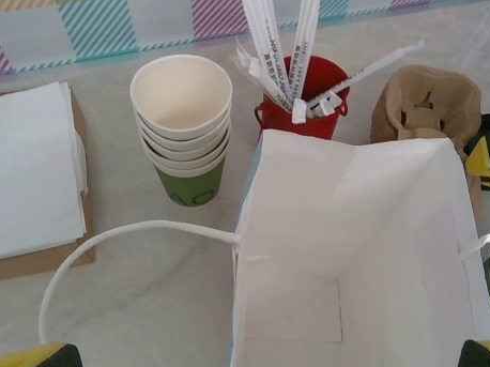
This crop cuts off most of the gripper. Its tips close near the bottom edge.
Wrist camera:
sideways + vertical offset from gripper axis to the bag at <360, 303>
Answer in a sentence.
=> It's 8.6 cm to the right and 17.9 cm down in the gripper's frame.
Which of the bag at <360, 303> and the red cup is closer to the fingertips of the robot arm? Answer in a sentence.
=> I'd say the bag.
